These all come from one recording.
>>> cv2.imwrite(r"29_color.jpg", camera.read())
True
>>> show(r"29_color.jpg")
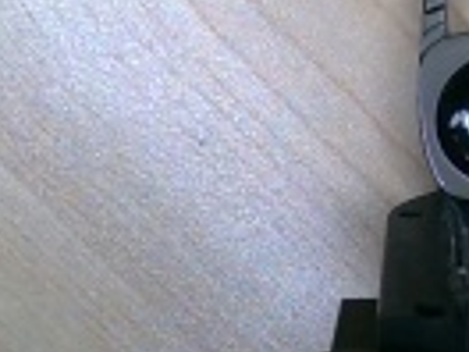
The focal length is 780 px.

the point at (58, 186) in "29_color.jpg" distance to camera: 11.7 centimeters.
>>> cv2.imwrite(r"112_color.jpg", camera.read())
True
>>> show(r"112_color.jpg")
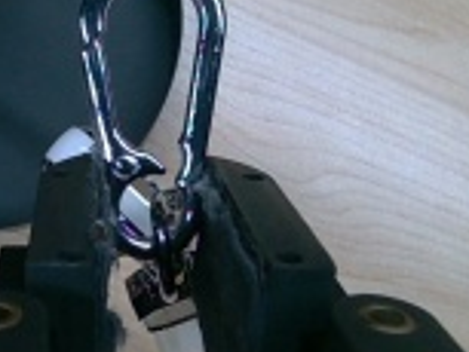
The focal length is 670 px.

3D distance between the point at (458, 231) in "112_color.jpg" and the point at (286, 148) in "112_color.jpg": 7.4 centimeters.
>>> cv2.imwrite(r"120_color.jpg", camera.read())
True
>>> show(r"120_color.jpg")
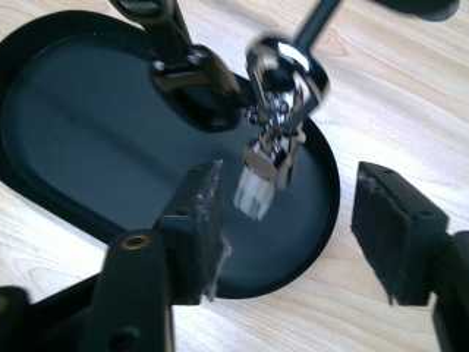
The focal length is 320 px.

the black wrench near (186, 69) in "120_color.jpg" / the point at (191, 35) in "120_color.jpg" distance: 14.9 centimeters.
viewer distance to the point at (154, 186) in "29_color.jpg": 11.4 centimeters.
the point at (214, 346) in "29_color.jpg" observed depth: 11.4 centimeters.
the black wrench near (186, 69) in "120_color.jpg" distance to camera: 16.0 centimeters.
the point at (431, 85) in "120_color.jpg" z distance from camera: 26.0 centimeters.
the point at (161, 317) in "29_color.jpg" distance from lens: 11.6 centimeters.
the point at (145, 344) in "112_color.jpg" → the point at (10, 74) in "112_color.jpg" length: 11.8 centimeters.
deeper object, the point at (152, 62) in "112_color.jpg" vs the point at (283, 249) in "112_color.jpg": The point at (152, 62) in "112_color.jpg".
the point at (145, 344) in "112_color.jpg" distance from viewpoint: 25.2 centimeters.
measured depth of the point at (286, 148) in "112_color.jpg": 27.2 centimeters.
